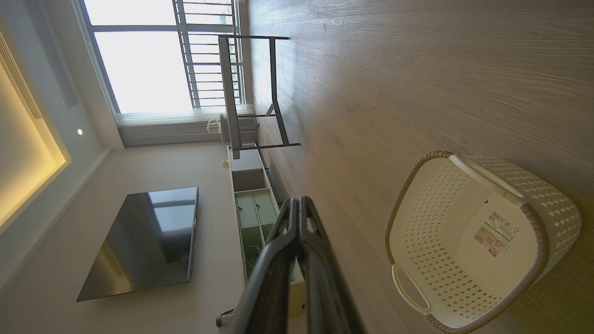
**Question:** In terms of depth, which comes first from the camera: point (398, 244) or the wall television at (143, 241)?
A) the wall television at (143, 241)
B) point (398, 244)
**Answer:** B)

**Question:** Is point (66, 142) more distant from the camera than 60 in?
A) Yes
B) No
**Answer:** A)

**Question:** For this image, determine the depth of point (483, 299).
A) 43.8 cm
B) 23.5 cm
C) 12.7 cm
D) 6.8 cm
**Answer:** A)

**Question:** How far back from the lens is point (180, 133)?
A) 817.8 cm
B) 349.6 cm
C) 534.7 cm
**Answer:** B)

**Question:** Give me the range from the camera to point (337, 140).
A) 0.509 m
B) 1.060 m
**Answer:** B)

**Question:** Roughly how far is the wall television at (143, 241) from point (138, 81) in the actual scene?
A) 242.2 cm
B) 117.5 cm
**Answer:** A)

